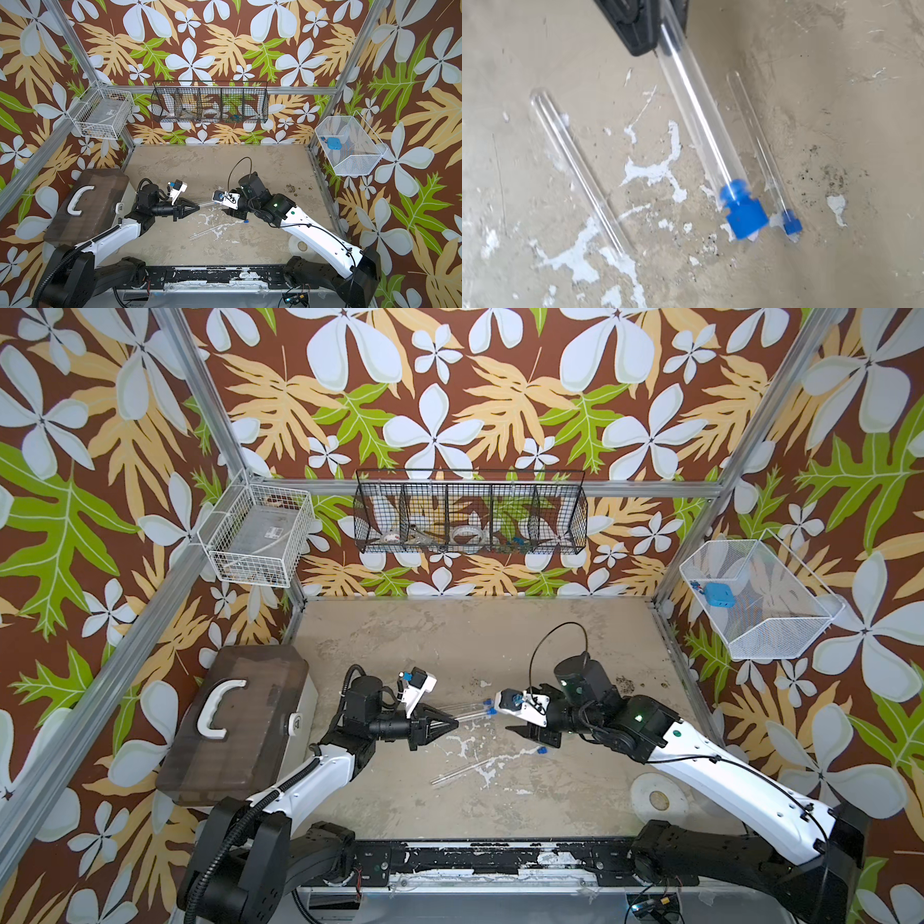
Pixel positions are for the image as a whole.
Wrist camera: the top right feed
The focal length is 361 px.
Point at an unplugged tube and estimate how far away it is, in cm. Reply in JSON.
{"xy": [580, 172], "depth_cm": 30.3}
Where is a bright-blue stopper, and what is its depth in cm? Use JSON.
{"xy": [739, 212], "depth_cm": 14.2}
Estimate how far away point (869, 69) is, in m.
0.437
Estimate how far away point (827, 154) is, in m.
0.381
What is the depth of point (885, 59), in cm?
45.0
